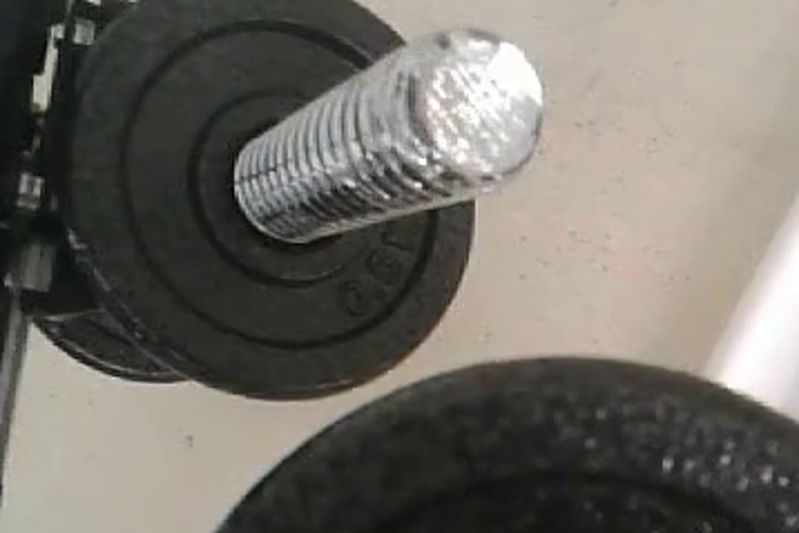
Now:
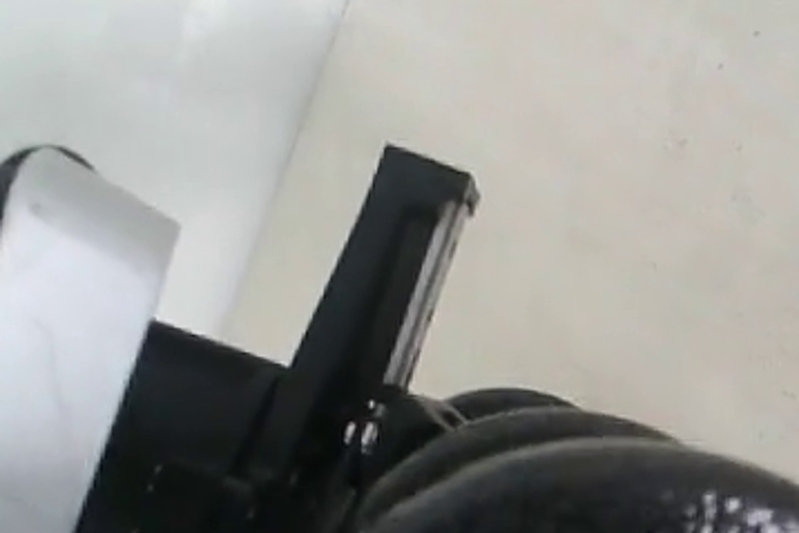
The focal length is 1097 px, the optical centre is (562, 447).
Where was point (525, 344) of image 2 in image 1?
hidden
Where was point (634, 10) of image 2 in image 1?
out of view
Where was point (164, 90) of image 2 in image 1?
out of view
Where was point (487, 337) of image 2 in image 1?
hidden
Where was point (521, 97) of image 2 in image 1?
out of view
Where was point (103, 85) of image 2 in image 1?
out of view
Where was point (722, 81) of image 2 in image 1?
out of view
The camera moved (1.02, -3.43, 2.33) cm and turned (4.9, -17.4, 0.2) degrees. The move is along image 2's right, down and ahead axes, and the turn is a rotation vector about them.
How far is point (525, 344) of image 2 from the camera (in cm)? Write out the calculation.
In image 1: hidden, so can't triangulate
Depth ≈ 47.9 cm
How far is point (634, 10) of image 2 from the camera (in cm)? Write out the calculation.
In image 1: out of view, so can't triangulate
Depth ≈ 47.9 cm
